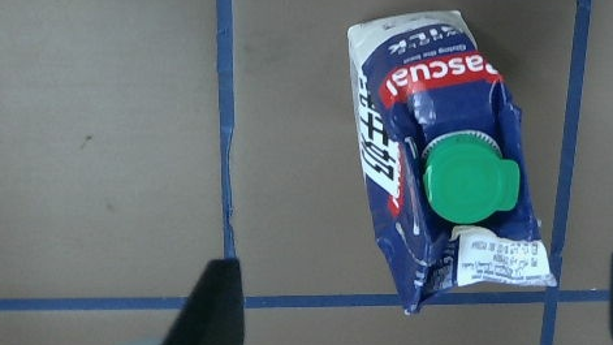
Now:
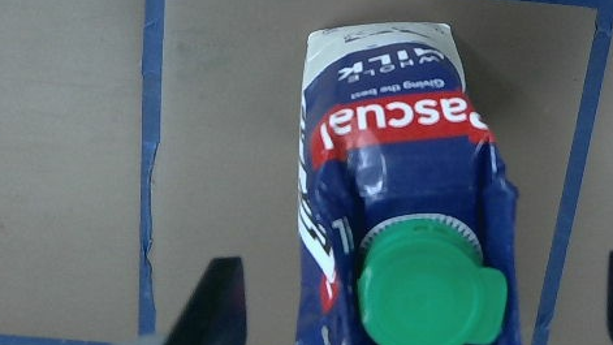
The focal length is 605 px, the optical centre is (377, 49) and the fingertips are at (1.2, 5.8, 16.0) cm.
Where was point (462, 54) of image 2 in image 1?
[473, 32]
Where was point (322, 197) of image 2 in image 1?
[395, 124]
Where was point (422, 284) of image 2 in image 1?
[465, 173]
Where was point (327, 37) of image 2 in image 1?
[366, 28]
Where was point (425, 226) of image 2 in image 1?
[463, 138]
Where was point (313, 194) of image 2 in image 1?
[388, 124]
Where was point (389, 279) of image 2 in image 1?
[443, 172]
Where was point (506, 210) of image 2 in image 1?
[515, 122]
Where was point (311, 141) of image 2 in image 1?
[380, 92]
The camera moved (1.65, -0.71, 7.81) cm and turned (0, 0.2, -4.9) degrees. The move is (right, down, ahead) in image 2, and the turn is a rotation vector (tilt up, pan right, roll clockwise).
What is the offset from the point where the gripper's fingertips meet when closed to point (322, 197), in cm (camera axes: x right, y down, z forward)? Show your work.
In image 1: (395, 124)
Lens distortion: small
Corrected for the turn = (395, 124) rotated by (0, -0.2, 4.9) degrees = (386, 125)
Shift in y = 125 - 197 = -72 px
Pixels from centre = 125 - 49 = 76 px
Depth = (focal length * move down - pixels from centre * move ahead) / shift = (605 * (-0.71) - 76 * 7.81) / (-72) = (-429.55 - 593.56) / (-72) = -1023.11 / (-72) = 14.2 cm
Right of the camera = (x - centre x) * depth / focal length = (322 - 377) * 14.2 / 605 = -1.3 cm
Down from the camera = (y - centre y) * depth / focal length = (197 - 49) * 14.2 / 605 = 3.5 cm
Offset = (right, down, depth) - fingertips = (-1.3, 3.5, 14.2) - (1.2, 5.8, 16.0) = (-2.5, -2.3, -1.8) cm
Is that point where the fingertips would close? no
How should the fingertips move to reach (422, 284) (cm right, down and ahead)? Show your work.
In image 1: (465, 173)
Lens distortion: small
Corrected for the turn = (465, 173) rotated by (0, -0.2, 4.9) degrees = (452, 180)
Shift in y = 180 - 284 = -104 px
Pixels from centre = 180 - 49 = 131 px
Depth = (focal length * move down - pixels from centre * move ahead) / shift = (605 * (-0.71) - 131 * 7.81) / (-104) = (-429.55 - 1023.11) / (-104) = -1452.66 / (-104) = 14.0 cm
Right of the camera = (x - centre x) * depth / focal length = (422 - 377) * 14.0 / 605 = 1.0 cm
Down from the camera = (y - centre y) * depth / focal length = (284 - 49) * 14.0 / 605 = 5.4 cm
Offset = (right, down, depth) - fingertips = (1.0, 5.4, 14.0) - (1.2, 5.8, 16.0) = (-0.2, -0.4, -2.0) cm
Is that point where the fingertips would close? yes
